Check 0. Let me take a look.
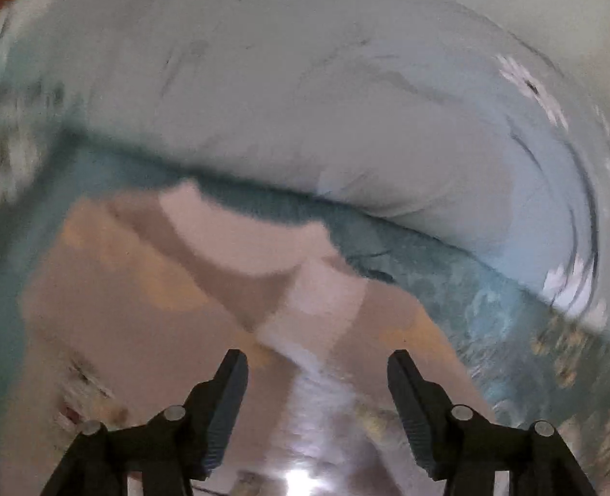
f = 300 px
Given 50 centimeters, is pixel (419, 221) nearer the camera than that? Yes.
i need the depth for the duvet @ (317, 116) Close to 28.0 centimeters.
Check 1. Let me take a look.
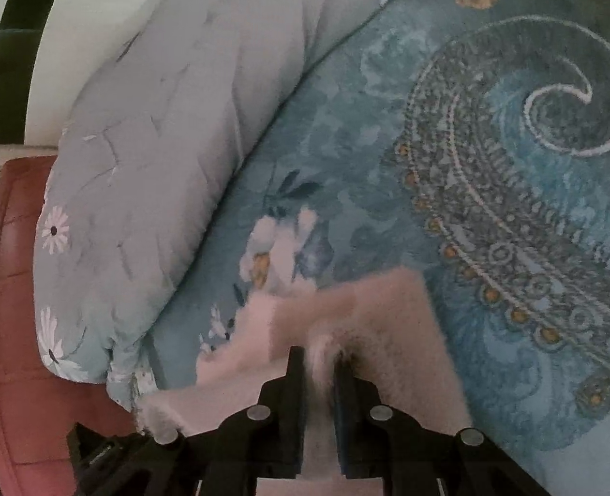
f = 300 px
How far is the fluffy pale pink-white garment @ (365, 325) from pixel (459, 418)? About 5.9 centimeters.
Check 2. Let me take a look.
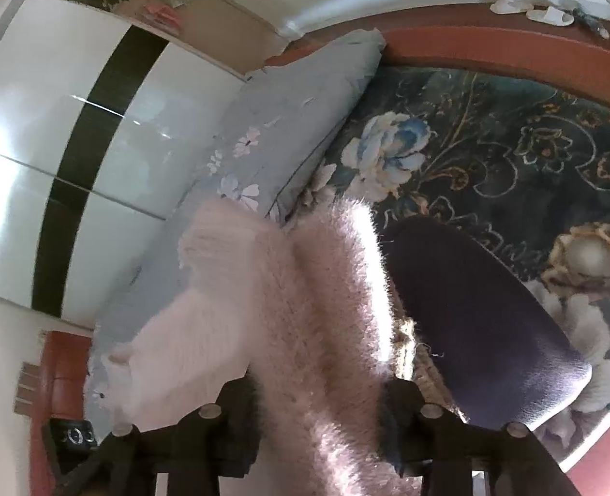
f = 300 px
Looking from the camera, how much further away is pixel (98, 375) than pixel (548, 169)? My estimate is 90.2 centimeters.
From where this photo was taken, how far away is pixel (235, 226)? Somewhere near 13.2 centimeters.
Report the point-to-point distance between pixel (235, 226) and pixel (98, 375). That's roughly 160.3 centimeters.
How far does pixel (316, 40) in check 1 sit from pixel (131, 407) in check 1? Around 96.4 centimeters.
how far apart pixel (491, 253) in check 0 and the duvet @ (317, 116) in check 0 It comes to 21.8 centimeters.
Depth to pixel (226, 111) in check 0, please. Looks like 27.7 centimeters.
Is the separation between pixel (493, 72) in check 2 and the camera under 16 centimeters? No.
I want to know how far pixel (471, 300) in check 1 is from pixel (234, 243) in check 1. Looks like 20.2 centimeters.
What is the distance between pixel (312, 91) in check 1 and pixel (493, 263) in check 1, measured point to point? ~16.6 centimeters
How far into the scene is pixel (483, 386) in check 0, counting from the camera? 20.5 centimeters, roughly.
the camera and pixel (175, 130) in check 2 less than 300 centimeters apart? Yes.
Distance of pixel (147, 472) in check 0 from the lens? Its depth is about 4.9 centimeters.
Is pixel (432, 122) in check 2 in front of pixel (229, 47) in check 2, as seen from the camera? Yes.
